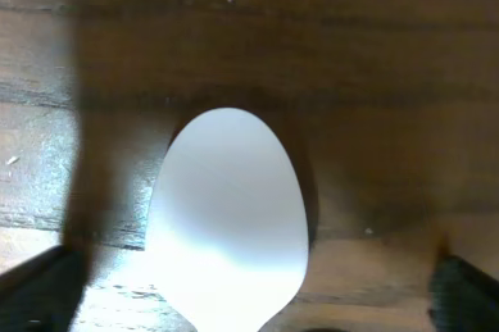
1. how far away is the white spoon from the camera in this shot
Roughly 9cm from the viewpoint.
2. Point the gripper at the white spoon: going by the camera picture, up or down?
Shift up.
